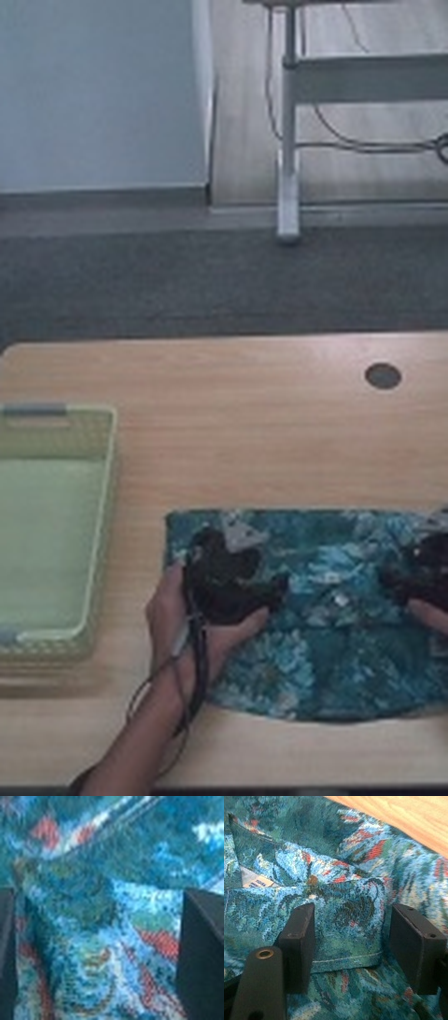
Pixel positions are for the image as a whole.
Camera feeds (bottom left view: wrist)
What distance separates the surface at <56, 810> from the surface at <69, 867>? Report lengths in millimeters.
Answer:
about 16 mm
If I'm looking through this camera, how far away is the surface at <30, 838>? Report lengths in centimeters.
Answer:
about 12.1 cm
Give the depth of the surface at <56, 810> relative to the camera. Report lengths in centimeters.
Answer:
about 12.5 cm
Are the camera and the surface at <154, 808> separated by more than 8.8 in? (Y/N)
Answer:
N
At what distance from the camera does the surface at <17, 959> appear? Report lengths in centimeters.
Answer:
about 9.6 cm
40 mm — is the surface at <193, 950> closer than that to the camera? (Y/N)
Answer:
N
